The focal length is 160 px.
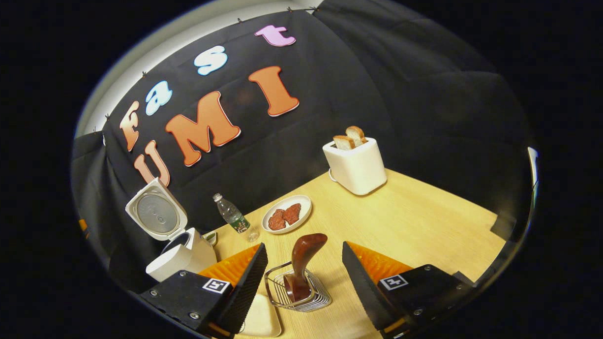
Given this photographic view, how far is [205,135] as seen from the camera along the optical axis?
65.3 centimetres

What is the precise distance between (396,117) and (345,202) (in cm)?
64.2

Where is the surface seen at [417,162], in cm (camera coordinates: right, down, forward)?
(65.6, -5.5, 71.3)

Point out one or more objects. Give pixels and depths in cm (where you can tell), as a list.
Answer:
- white toaster (355, 162): 39.7 cm
- wooden table (403, 216): 29.4 cm
- dark wooden spoon (302, 256): 13.6 cm
- wire chopstick holder (300, 293)
- cooker (182, 253): 24.8 cm
- cream dish (262, 320)

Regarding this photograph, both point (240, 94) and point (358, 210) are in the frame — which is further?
point (240, 94)

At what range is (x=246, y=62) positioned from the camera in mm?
591

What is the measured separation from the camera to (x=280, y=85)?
0.666 meters

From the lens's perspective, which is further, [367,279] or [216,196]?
[216,196]

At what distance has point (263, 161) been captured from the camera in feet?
2.476

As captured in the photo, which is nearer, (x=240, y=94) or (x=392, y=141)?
(x=240, y=94)

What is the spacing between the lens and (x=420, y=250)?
0.624ft

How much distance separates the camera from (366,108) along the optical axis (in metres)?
0.770

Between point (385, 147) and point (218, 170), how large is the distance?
0.961m

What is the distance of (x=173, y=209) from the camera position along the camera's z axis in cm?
42.2

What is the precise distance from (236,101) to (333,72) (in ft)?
1.722

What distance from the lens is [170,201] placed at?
0.412 metres

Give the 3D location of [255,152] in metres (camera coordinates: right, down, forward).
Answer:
(-0.224, -0.092, 0.734)

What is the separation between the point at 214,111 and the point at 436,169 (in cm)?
117.4
